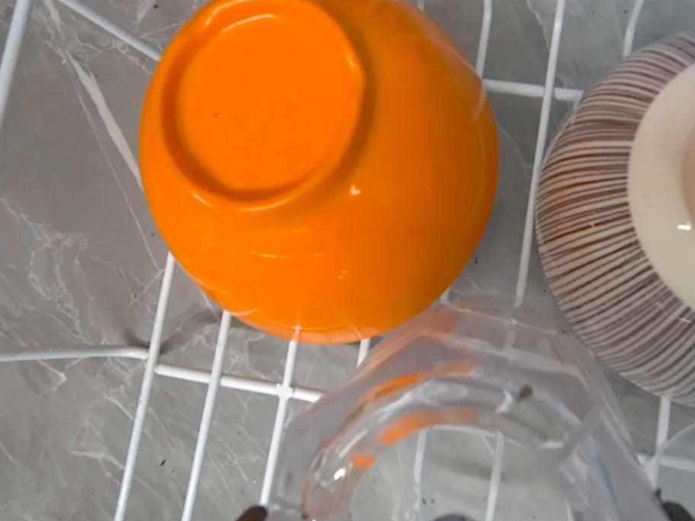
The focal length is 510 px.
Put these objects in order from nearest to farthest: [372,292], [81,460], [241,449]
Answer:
[372,292]
[241,449]
[81,460]

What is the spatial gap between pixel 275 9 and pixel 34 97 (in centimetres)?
17.2

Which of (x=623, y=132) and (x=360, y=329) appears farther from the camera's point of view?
(x=360, y=329)

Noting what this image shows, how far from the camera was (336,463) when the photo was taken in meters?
0.086

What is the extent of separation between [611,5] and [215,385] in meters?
0.213

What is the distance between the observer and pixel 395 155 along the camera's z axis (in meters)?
0.132

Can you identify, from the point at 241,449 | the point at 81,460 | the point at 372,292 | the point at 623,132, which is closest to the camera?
the point at 623,132

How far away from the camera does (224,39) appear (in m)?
0.142

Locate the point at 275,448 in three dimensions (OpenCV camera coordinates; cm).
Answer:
(-2.5, 6.8, 21.2)

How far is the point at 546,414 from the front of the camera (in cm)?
7.5

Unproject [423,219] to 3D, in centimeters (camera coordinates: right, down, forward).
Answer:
(2.2, -1.1, 14.2)

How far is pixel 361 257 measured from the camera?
140mm

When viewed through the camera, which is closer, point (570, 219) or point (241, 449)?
point (570, 219)

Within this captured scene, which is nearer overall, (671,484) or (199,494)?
(671,484)

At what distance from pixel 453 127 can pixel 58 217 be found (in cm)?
18.8

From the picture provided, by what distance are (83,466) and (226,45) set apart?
177 millimetres

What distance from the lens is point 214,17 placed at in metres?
0.143

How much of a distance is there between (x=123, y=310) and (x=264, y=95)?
0.137 m

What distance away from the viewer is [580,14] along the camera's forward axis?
0.616 ft

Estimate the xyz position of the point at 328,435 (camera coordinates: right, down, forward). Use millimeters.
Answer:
(-2, 26, 87)

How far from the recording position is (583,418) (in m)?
0.074

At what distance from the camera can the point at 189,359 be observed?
22.8 centimetres
